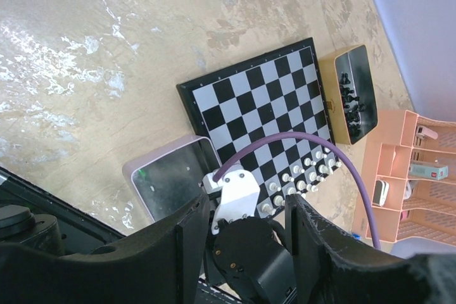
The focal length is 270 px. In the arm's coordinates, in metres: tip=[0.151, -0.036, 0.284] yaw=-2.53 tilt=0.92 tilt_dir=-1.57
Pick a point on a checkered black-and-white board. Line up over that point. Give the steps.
Checkered black-and-white board: pixel (258, 99)
Where the gripper would land: (134, 152)
Error right in the picture ≈ 0.191 m
Error up in the picture ≈ 0.079 m
Picture right, in the arm's axes = (cos(yaw), sin(yaw)) = (cos(-2.53), sin(-2.53)) = (-0.819, -0.574)
Picture up, in the arm's axes = (-sin(yaw), cos(yaw)) = (0.574, -0.819)
Move = error right × picture right + error up × picture up = 0.191 × (-0.819, -0.574) + 0.079 × (0.574, -0.819) = (-0.111, -0.174) m
Target = tip + move = (0.151, -0.036) + (-0.111, -0.174) = (0.040, -0.210) m
Distance to move = √((-0.111)² + (-0.174)²) = 0.206 m
Lined up before moving (within 0.02 m)? 0.206 ≥ 0.02, so no
